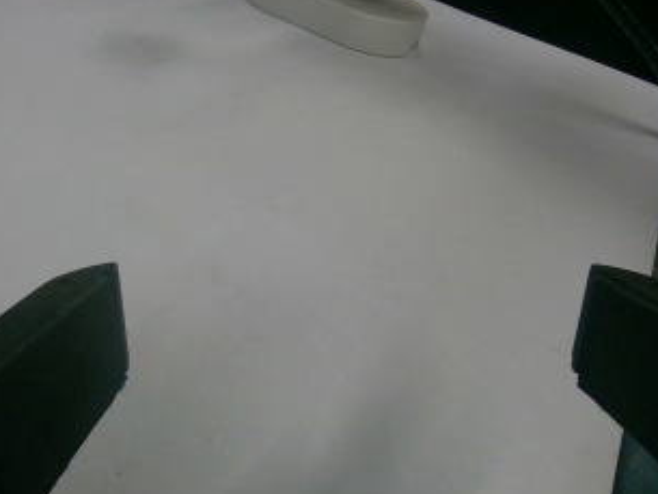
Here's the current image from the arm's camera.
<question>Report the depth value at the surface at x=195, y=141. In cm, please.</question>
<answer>Roughly 26.2 centimetres</answer>
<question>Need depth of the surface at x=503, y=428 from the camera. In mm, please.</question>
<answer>Roughly 177 millimetres</answer>
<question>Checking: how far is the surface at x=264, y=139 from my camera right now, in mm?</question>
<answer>Roughly 279 millimetres</answer>
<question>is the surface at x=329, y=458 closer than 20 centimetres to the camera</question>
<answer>Yes</answer>
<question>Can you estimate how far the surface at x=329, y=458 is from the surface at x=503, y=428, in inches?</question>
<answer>Roughly 2.7 inches</answer>
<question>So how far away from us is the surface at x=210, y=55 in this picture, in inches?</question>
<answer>Roughly 13.5 inches</answer>
